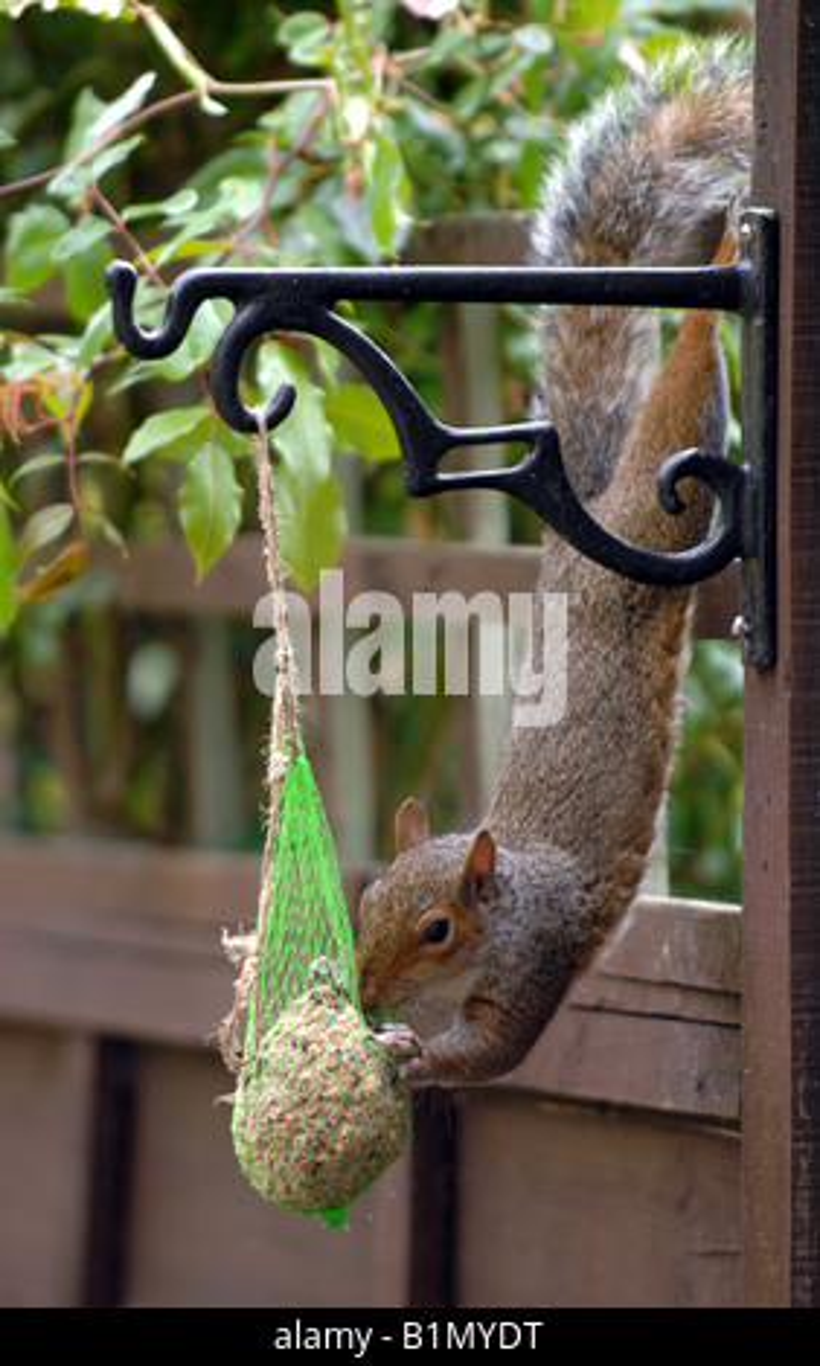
direct distance the black metal bracket located at column 542, row 437–the hanging string located at column 277, row 745	14cm
the green mesh net span	27cm
the hanging string max extent	23cm
length estimate for the black metal bracket located at column 542, row 437	23cm
